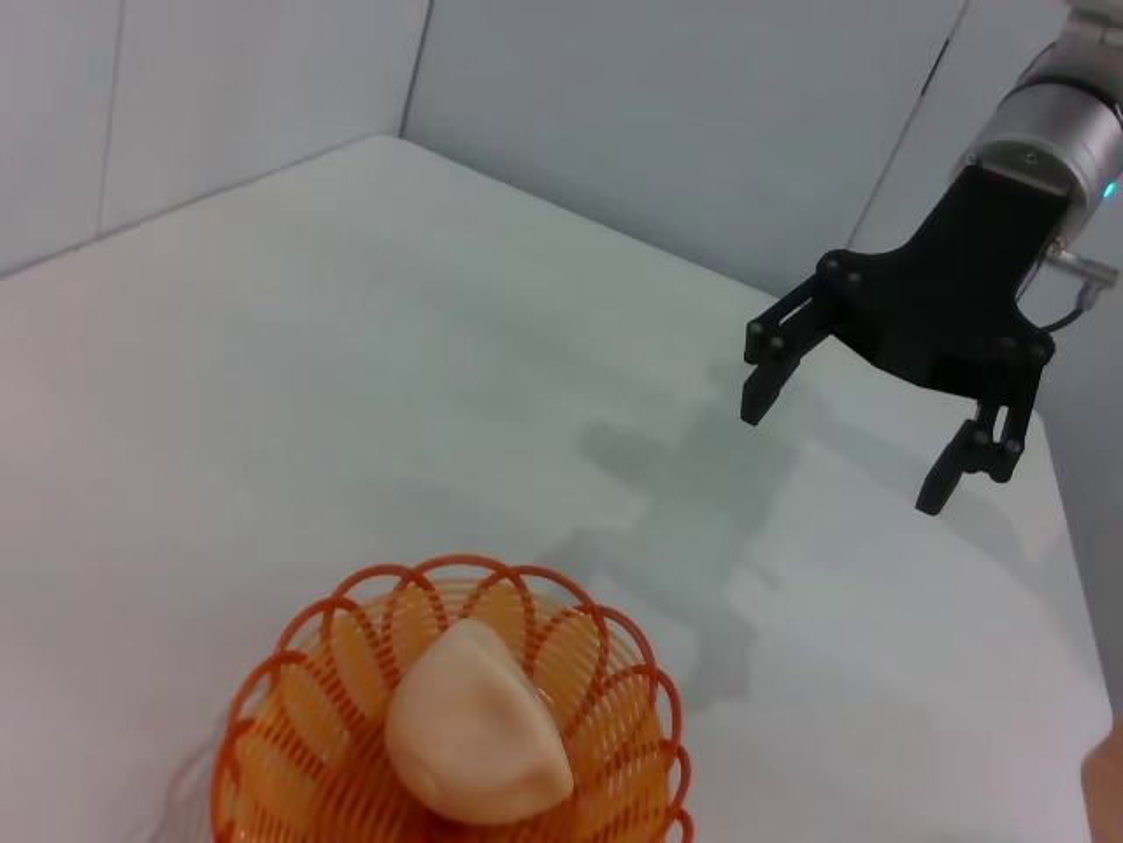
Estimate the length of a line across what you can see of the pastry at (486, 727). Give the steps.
Real size ≈ 4.7 cm
Edge pixels: (406, 785), (537, 691)
Size in pixels = √((537 − 406)² + (785 − 691)²) = 161 px
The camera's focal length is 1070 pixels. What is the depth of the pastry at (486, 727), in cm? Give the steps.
Depth = focal length × real size / size in pixels = 1070 × 4.7 / 161 = 31.2 cm
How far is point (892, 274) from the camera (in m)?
0.398
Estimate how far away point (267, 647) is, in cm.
39.2
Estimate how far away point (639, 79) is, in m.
0.837
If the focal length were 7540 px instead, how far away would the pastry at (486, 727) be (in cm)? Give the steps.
Depth = focal length × real size / size in pixels = 7540 × 4.7 / 161 = 220.1 cm
